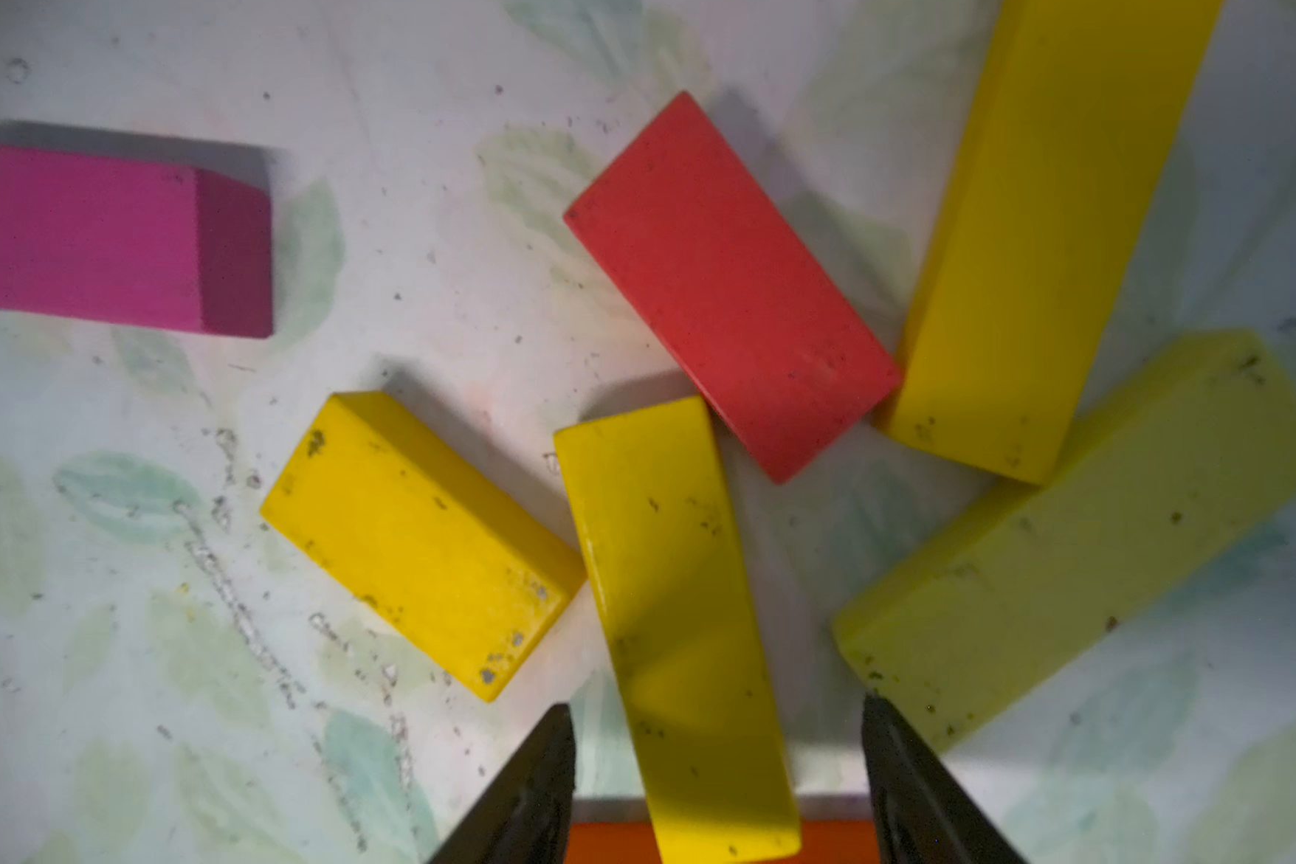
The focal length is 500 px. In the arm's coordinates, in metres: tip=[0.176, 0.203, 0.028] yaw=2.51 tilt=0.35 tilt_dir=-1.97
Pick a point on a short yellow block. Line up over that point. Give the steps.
Short yellow block: at (421, 541)
Going straight down, the gripper lands at: (706, 705)
Gap right in the image ≈ -0.056 m
Gap up in the image ≈ 0.029 m
Image right, in the arm's axes = (cos(yaw), sin(yaw)) = (cos(2.51), sin(2.51)) = (-0.807, 0.590)
Image up, in the arm's axes = (-sin(yaw), cos(yaw)) = (-0.590, -0.807)
Move = gap right · image right + gap up · image up = -0.056 · (-0.807, 0.590) + 0.029 · (-0.590, -0.807) = (0.028, -0.056) m
Target = tip + move = (0.176, 0.203) + (0.028, -0.056) = (0.204, 0.147) m
Length of the move = √(0.028² + (-0.056)²) = 0.063 m
Lined up already (within 0.02 m)? 0.063 ≥ 0.02, so no
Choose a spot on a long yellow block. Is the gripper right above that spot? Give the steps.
Long yellow block: at (673, 614)
Going straight down, the gripper lands at: (706, 705)
Gap right in the image ≈ -0.006 m
Gap up in the image ≈ 0.017 m
Image right, in the arm's axes = (cos(yaw), sin(yaw)) = (cos(2.51), sin(2.51)) = (-0.807, 0.590)
Image up, in the arm's axes = (-sin(yaw), cos(yaw)) = (-0.590, -0.807)
Move = gap right · image right + gap up · image up = -0.006 · (-0.807, 0.590) + 0.017 · (-0.590, -0.807) = (-0.005, -0.017) m
Target = tip + move = (0.176, 0.203) + (-0.005, -0.017) = (0.171, 0.186) m
Length of the move = √((-0.005)² + (-0.017)²) = 0.018 m
Lined up (within 0.02 m)? 0.018 < 0.02, so yes
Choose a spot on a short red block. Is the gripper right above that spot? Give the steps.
Short red block: at (730, 285)
Going straight down, the gripper lands at: (706, 705)
Gap right in the image ≈ 0.004 m
Gap up in the image ≈ 0.075 m
Image right, in the arm's axes = (cos(yaw), sin(yaw)) = (cos(2.51), sin(2.51)) = (-0.807, 0.590)
Image up, in the arm's axes = (-sin(yaw), cos(yaw)) = (-0.590, -0.807)
Move = gap right · image right + gap up · image up = 0.004 · (-0.807, 0.590) + 0.075 · (-0.590, -0.807) = (-0.047, -0.058) m
Target = tip + move = (0.176, 0.203) + (-0.047, -0.058) = (0.129, 0.145) m
Length of the move = √((-0.047)² + (-0.058)²) = 0.075 m
Lined up (within 0.02 m)? 0.075 ≥ 0.02, so no
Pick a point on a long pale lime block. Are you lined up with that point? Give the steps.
Long pale lime block: at (1081, 530)
Going straight down, the gripper lands at: (706, 705)
Gap right in the image ≈ 0.068 m
Gap up in the image ≈ 0.035 m
Image right, in the arm's axes = (cos(yaw), sin(yaw)) = (cos(2.51), sin(2.51)) = (-0.807, 0.590)
Image up, in the arm's axes = (-sin(yaw), cos(yaw)) = (-0.590, -0.807)
Move = gap right · image right + gap up · image up = 0.068 · (-0.807, 0.590) + 0.035 · (-0.590, -0.807) = (-0.076, 0.012) m
Target = tip + move = (0.176, 0.203) + (-0.076, 0.012) = (0.100, 0.215) m
Length of the move = √((-0.076)² + 0.012²) = 0.077 m
Lined up (within 0.02 m)? 0.077 ≥ 0.02, so no
